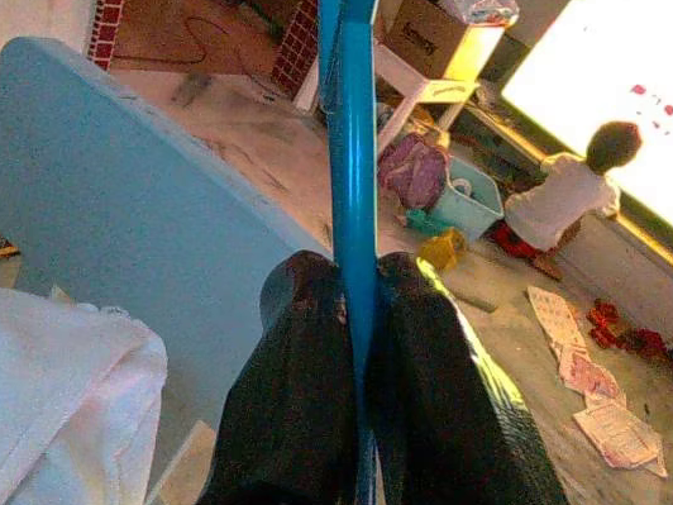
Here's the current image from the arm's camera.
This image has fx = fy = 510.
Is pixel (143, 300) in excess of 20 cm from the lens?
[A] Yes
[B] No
A
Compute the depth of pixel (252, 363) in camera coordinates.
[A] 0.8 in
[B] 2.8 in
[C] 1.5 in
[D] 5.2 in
B
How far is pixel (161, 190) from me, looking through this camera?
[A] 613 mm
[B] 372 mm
B
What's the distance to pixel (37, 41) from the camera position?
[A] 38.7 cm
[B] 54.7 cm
A
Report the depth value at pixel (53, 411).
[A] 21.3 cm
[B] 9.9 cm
A
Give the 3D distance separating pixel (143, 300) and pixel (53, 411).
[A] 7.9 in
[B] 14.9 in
A
